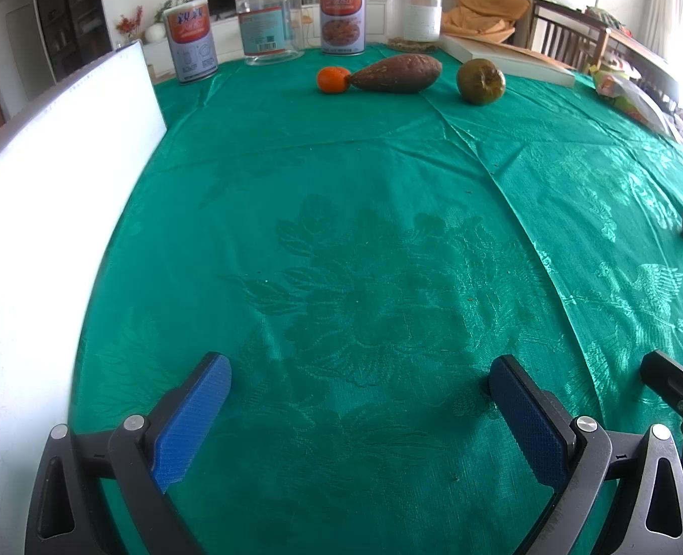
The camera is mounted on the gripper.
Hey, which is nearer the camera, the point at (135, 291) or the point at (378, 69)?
That's the point at (135, 291).
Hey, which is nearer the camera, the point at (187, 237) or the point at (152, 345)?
That's the point at (152, 345).
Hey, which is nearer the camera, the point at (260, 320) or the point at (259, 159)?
That's the point at (260, 320).
